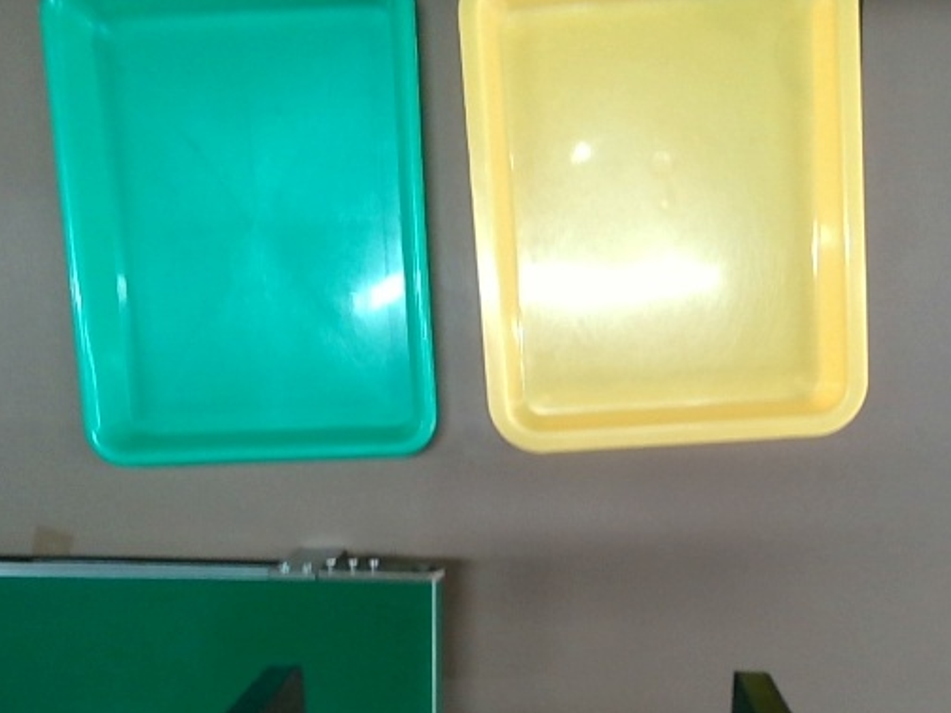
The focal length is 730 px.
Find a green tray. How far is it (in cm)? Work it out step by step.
Position in the image: (234, 104)
Opposite edges: (64, 223), (424, 204)
Span in the image = √((424 − 64)² + (223 − 204)²) = 361 px
Actual span ≈ 25.1 cm
Depth = focal length × actual span ÷ span in the image = 730 × 25.1 ÷ 361 = 50.8 cm
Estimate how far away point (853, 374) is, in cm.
50.7
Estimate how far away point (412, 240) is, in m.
0.513
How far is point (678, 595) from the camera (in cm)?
55.0
